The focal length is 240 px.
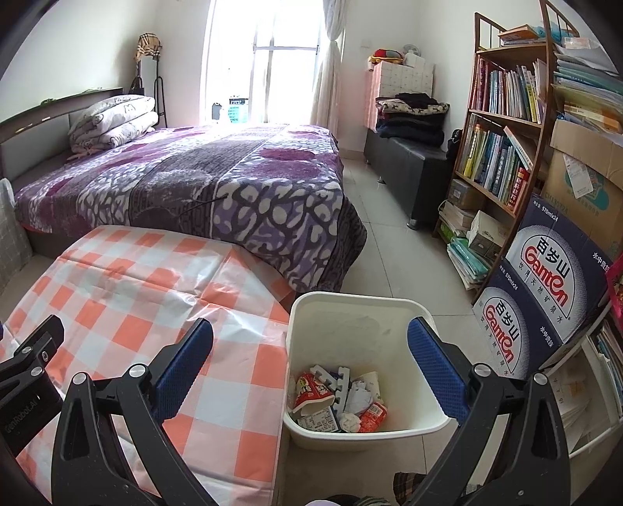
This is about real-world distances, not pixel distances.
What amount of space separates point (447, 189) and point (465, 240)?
294mm

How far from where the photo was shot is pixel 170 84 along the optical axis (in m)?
1.810

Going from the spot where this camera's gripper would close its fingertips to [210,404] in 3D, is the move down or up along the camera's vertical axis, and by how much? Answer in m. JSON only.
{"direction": "down", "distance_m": 0.129}

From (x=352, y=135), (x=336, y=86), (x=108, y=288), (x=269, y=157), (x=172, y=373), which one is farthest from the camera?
(x=352, y=135)

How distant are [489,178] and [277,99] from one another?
217.5cm

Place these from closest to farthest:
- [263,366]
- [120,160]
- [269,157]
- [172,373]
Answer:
[172,373], [263,366], [269,157], [120,160]

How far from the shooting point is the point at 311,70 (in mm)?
1903

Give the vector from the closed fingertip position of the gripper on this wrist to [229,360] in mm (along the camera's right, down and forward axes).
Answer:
(-99, 91, 128)

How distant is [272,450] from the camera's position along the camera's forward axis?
17.7 cm

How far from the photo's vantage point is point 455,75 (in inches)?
42.67

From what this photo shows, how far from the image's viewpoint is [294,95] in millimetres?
2080

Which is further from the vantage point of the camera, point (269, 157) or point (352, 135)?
point (352, 135)

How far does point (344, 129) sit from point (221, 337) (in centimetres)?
234.2

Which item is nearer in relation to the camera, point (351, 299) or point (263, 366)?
point (263, 366)

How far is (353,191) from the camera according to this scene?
1521 millimetres

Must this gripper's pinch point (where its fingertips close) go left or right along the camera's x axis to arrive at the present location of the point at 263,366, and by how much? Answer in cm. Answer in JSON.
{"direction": "left", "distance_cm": 5.7}

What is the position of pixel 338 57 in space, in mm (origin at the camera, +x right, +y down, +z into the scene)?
(253, -1877, 1704)

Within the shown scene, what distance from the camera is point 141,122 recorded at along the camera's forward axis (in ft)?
4.291

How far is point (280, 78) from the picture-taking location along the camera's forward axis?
1968 mm

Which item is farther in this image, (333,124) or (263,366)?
(333,124)

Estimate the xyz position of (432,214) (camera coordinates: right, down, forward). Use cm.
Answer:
(59.4, -19.7, 106.7)

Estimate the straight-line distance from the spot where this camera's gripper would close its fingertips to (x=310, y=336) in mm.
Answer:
298

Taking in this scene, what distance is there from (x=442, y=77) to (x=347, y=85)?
0.936m

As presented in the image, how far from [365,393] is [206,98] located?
288.1 centimetres

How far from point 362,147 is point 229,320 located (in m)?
2.362

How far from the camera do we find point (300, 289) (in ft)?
1.602

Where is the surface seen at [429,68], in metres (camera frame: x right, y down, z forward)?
(0.966, -1.522, 1.341)
